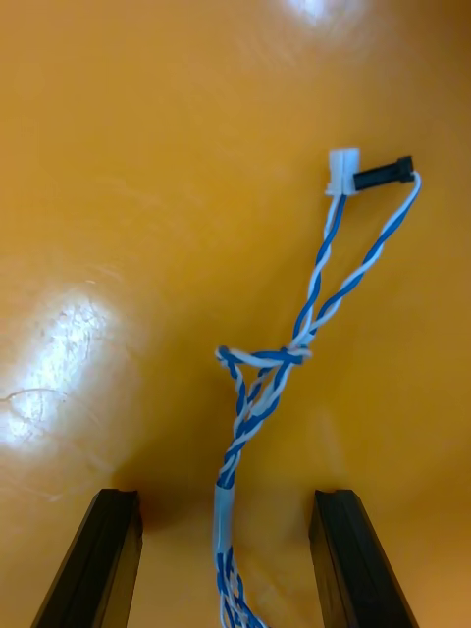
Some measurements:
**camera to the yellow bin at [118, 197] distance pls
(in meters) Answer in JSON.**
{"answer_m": 0.085}

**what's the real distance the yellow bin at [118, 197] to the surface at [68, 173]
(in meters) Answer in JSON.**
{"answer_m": 0.012}

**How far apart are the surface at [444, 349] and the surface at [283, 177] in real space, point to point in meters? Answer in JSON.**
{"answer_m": 0.055}

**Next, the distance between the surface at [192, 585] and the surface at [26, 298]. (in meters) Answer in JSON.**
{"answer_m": 0.094}

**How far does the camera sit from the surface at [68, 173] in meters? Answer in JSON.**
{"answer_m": 0.084}

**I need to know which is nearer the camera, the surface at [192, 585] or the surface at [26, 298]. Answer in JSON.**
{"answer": "surface at [26, 298]"}

